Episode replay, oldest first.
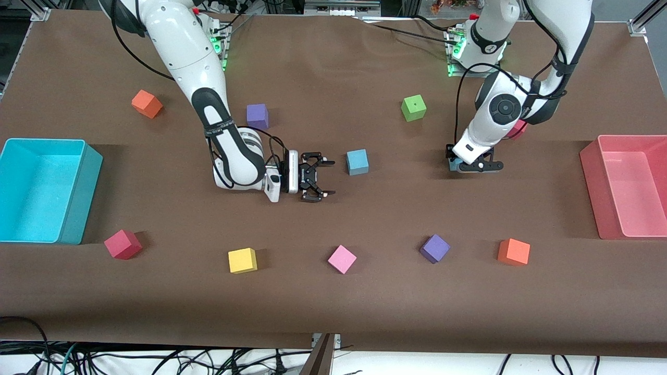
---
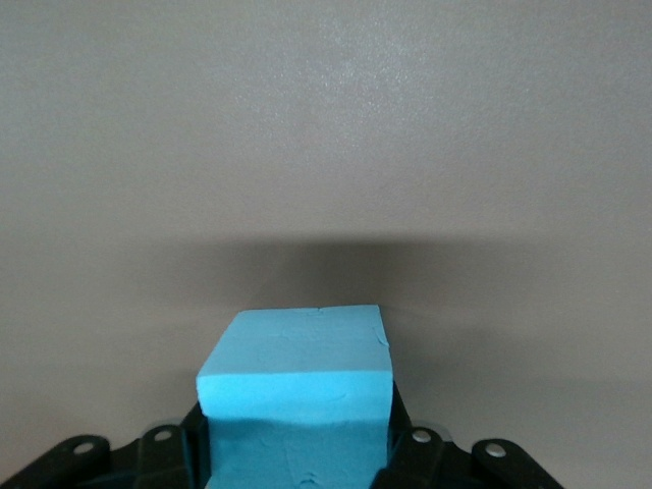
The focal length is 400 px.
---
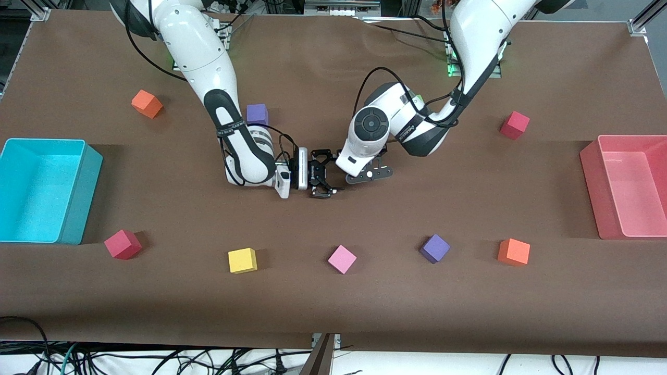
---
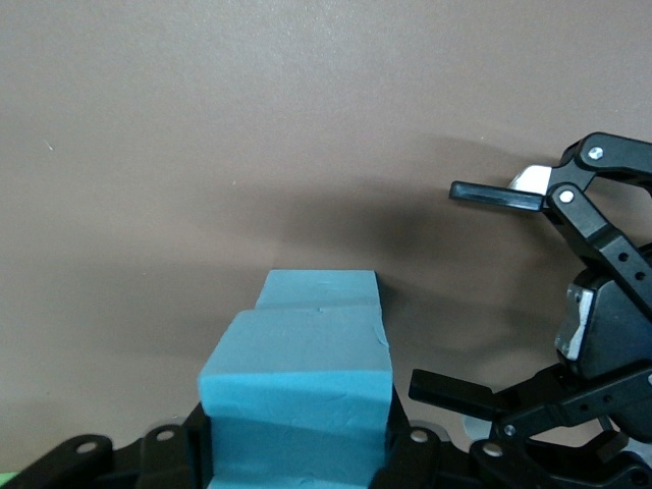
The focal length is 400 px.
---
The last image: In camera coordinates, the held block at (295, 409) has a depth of 133 mm.
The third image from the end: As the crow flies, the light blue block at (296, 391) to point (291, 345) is 21 mm.
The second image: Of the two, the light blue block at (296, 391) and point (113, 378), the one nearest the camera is the light blue block at (296, 391).
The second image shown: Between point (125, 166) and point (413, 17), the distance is 132 mm.
